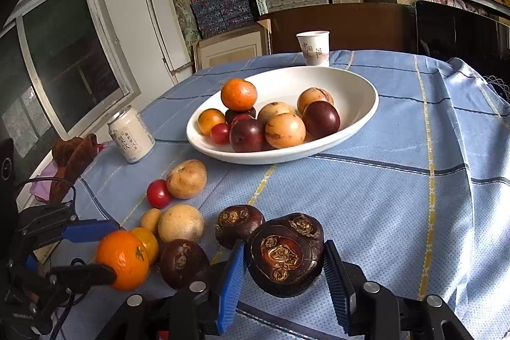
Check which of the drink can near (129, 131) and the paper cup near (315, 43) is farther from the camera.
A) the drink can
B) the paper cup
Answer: B
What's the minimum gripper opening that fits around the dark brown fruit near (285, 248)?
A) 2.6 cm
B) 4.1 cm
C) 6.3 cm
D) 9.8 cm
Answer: B
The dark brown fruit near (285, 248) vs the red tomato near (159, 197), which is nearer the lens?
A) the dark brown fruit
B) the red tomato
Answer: A
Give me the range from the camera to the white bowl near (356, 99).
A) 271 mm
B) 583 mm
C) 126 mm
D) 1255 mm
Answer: A
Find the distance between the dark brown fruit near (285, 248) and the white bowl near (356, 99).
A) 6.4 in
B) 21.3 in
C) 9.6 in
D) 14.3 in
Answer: C
